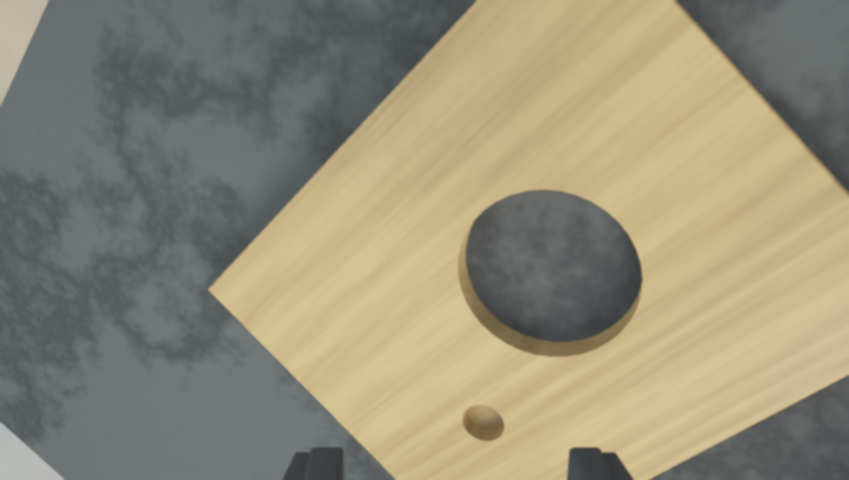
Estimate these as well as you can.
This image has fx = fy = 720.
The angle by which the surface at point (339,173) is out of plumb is 90 deg.
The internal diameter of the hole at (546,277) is 5.3 centimeters.
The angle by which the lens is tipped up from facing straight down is 29 deg.
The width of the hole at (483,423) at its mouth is 1.4 centimeters.
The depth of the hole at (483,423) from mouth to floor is 0.6 centimeters.
